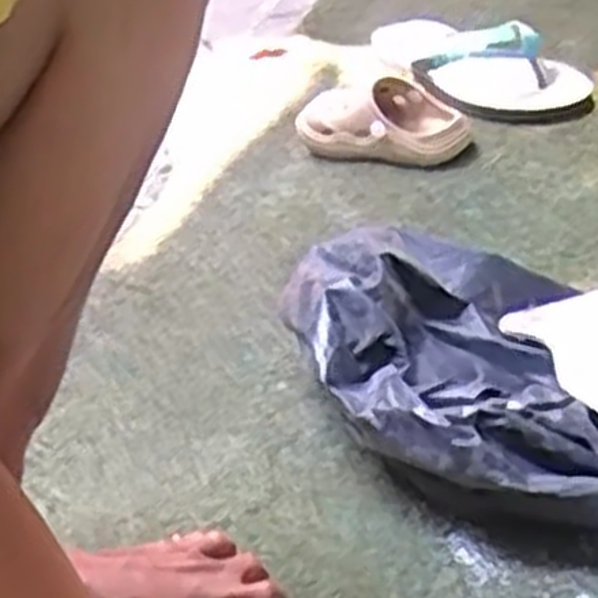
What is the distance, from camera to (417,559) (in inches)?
22.66

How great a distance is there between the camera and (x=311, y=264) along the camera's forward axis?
685 mm

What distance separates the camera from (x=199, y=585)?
0.541 metres

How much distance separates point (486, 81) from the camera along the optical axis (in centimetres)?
98.8

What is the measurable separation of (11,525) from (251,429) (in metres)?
0.340

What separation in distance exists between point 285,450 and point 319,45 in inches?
23.55

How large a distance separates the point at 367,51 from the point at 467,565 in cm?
64.4

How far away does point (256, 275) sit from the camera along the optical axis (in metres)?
0.811

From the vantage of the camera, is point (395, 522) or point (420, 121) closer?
point (395, 522)

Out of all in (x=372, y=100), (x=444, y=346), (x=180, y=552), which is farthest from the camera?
(x=372, y=100)

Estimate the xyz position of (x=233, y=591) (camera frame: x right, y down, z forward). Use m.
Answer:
(-0.032, 0.143, 0.542)

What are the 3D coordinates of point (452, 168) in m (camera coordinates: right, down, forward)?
(0.126, -0.107, 0.883)

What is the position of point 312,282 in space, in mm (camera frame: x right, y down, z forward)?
(8, -10, 663)

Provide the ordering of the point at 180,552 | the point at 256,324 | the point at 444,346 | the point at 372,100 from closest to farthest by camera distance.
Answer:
1. the point at 180,552
2. the point at 444,346
3. the point at 256,324
4. the point at 372,100

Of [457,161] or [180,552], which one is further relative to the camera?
[457,161]

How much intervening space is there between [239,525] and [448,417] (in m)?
0.137

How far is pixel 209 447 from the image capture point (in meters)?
0.667

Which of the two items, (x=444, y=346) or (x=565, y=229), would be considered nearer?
(x=444, y=346)

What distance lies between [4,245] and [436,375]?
35.9cm

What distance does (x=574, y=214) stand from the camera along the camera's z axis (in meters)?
0.820

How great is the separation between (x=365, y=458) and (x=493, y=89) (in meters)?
0.472

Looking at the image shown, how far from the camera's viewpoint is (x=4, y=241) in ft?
1.133

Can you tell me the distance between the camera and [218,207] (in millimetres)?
904
